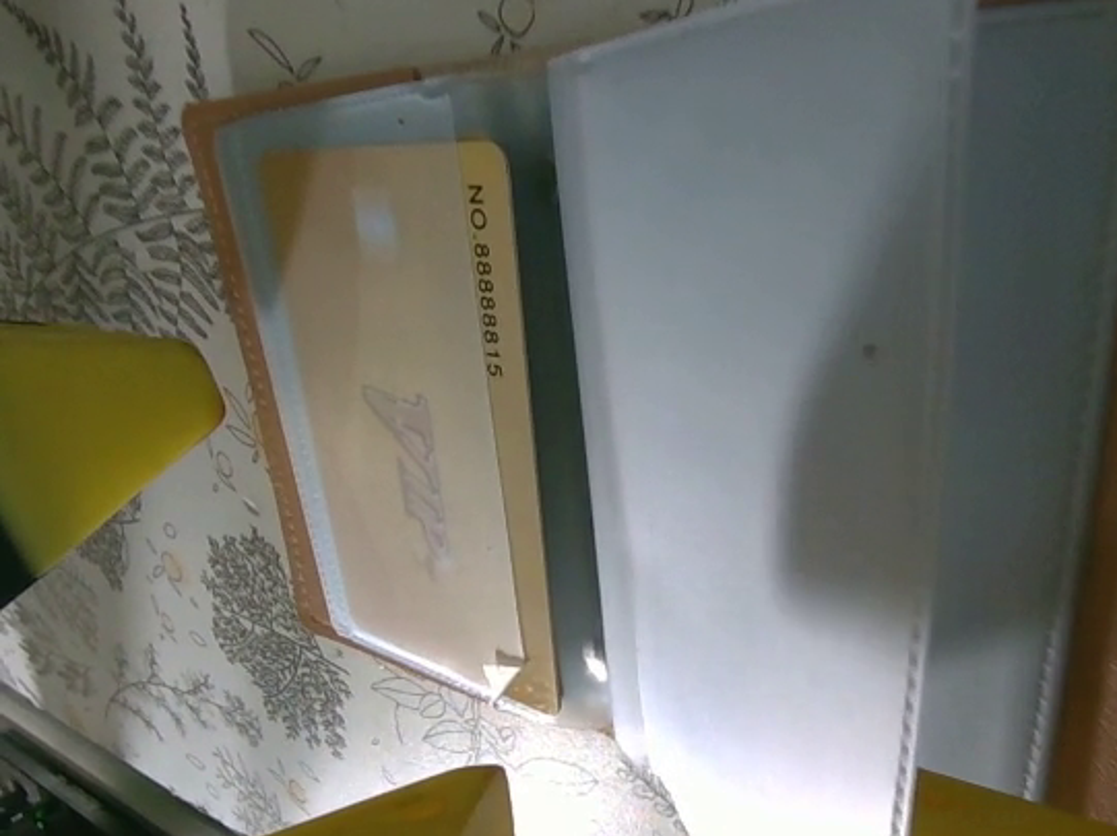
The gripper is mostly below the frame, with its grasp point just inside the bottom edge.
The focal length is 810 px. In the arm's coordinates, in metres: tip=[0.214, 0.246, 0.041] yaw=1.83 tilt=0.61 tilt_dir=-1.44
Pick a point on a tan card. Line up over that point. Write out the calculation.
Tan card: pixel (397, 403)
Spot straight below the gripper: (711, 765)
Gap right in the image ≈ -0.062 m
Gap up in the image ≈ 0.036 m
Image right, in the arm's axes = (cos(yaw), sin(yaw)) = (cos(1.83), sin(1.83)) = (-0.256, 0.967)
Image up, in the arm's axes = (-sin(yaw), cos(yaw)) = (-0.967, -0.256)
Move = gap right × image right + gap up × image up = -0.062 × (-0.256, 0.967) + 0.036 × (-0.967, -0.256) = (-0.019, -0.069) m
Goal = tip + move = (0.214, 0.246) + (-0.019, -0.069) = (0.195, 0.177) m
Distance to move = √((-0.019)² + (-0.069)²) = 0.072 m
Lined up to begin with (within 0.02 m)? 0.072 ≥ 0.02, so no
